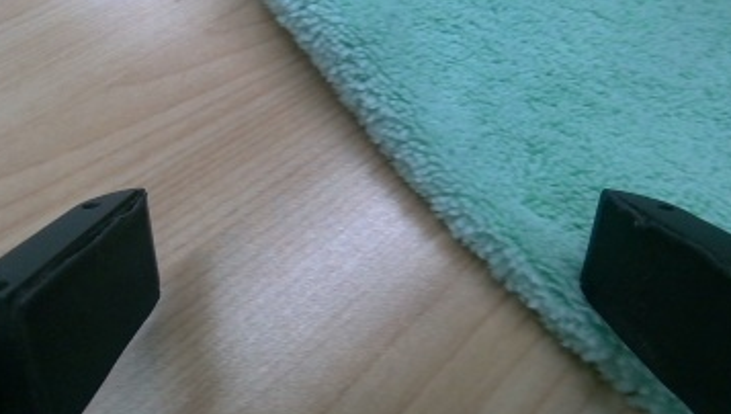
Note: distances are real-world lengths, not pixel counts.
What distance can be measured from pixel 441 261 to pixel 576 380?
0.039m

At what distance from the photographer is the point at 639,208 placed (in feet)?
0.261

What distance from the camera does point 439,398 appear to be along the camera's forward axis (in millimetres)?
96

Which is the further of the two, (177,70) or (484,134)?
(177,70)

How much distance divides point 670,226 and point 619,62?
0.204 feet

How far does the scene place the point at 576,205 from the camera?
0.100 metres

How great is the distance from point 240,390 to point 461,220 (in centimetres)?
6.1

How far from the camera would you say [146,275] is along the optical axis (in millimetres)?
80

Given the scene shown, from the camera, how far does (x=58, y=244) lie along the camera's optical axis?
6.2cm

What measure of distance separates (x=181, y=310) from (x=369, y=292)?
0.145ft

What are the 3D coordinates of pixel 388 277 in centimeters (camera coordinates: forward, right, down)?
(10.7, 0.5, 1.7)

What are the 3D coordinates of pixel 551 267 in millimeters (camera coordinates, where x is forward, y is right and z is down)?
(93, 38, 12)

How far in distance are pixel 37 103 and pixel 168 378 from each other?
0.089 m

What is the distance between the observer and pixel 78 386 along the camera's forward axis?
6.2 cm

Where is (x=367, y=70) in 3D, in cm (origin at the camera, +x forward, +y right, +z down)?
(10.9, 0.0, -3.3)

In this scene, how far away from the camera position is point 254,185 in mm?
115

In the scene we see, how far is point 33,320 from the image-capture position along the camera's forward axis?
54 mm

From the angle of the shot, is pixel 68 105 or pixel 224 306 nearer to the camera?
pixel 224 306

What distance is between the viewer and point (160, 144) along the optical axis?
0.391 feet

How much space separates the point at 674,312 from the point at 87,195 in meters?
0.129

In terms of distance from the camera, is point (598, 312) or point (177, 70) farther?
point (177, 70)
